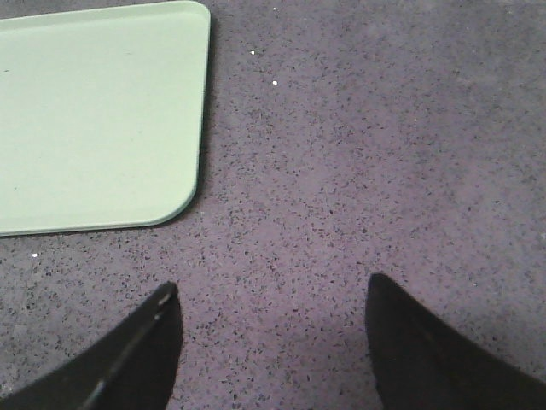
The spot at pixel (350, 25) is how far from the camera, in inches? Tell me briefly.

Along the camera's viewing axis, the spot at pixel (350, 25) is 16.1 inches out.

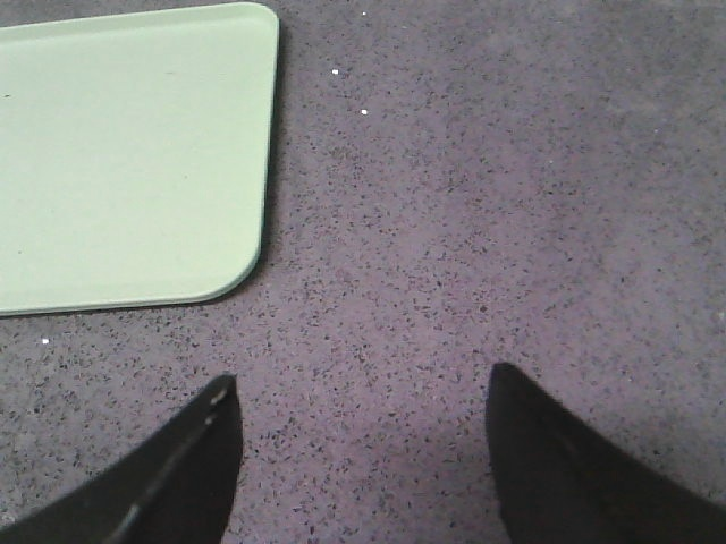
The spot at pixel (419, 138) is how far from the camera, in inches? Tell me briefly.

Along the camera's viewing axis, the spot at pixel (419, 138) is 14.1 inches out.

